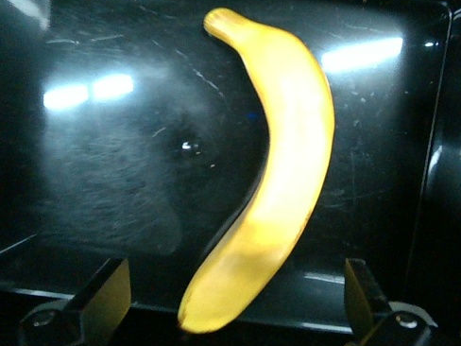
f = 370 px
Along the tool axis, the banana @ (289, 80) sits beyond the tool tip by 34 mm.
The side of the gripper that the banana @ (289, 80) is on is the right.
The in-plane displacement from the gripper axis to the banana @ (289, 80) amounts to 26 mm right and 91 mm up.
